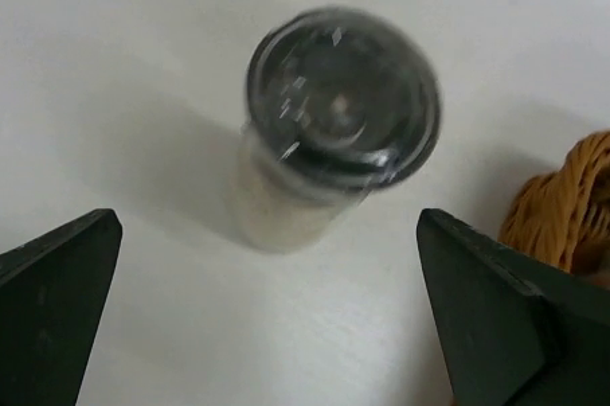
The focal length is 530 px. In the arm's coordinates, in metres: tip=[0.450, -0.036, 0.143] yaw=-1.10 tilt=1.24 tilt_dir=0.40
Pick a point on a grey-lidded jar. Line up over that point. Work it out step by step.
Grey-lidded jar: at (341, 92)
Spot straight below the gripper: (224, 280)
Gap right in the picture ≈ 0.021 m
Gap up in the picture ≈ 0.040 m
Picture right, in the arm's axes = (cos(yaw), sin(yaw)) = (cos(-1.10), sin(-1.10)) = (0.454, -0.891)
Picture up, in the arm's axes = (-sin(yaw), cos(yaw)) = (0.891, 0.454)
Move = gap right × picture right + gap up × picture up = 0.021 × (0.454, -0.891) + 0.040 × (0.891, 0.454) = (0.045, -0.001) m
Goal = tip + move = (0.450, -0.036) + (0.045, -0.001) = (0.495, -0.037) m
Distance to move = √(0.045² + (-0.001)²) = 0.045 m
Already lined up (within 0.02 m)? 0.045 ≥ 0.02, so no
